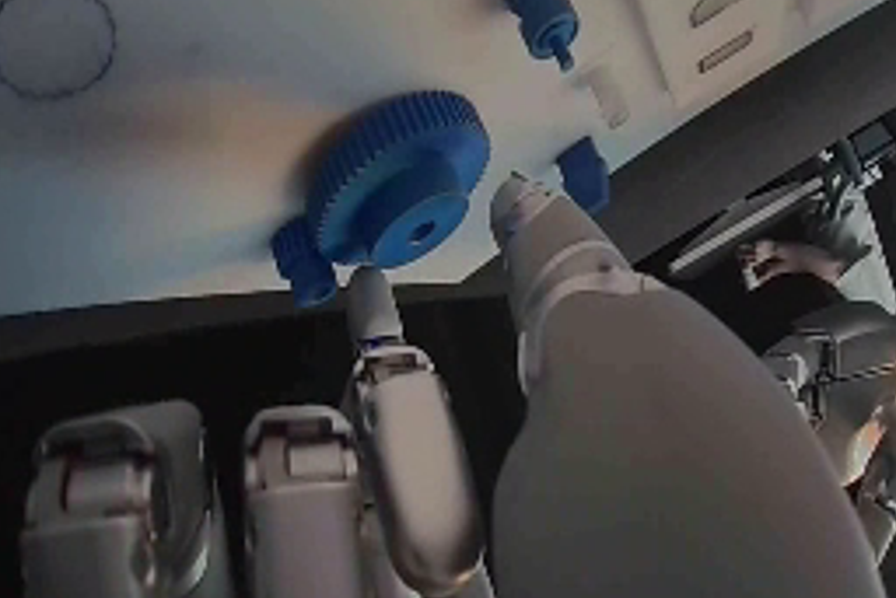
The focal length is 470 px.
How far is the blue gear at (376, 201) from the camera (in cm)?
13.1
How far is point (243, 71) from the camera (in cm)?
8.5
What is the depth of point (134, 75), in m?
0.07
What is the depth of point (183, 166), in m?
0.10
